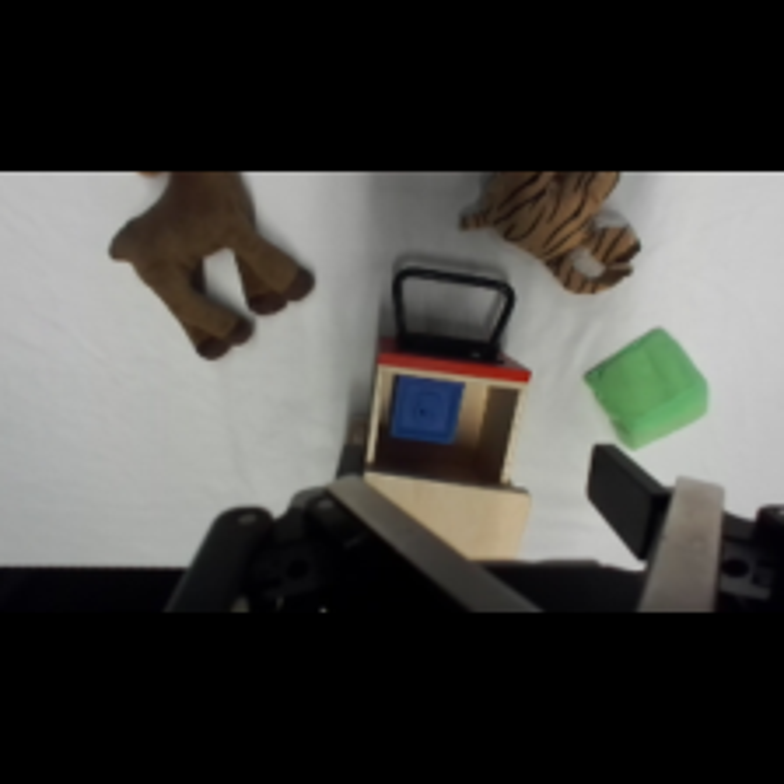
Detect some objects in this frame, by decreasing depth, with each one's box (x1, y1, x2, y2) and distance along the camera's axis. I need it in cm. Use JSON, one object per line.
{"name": "green cube", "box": [584, 329, 710, 448], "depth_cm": 38.4}
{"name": "blue block", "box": [392, 378, 466, 444], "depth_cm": 36.3}
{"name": "wooden drawer box", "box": [364, 340, 532, 560], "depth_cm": 33.7}
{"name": "brown plush toy", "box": [108, 172, 315, 360], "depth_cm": 31.7}
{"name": "brown plush toy", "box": [462, 172, 640, 294], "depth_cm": 30.7}

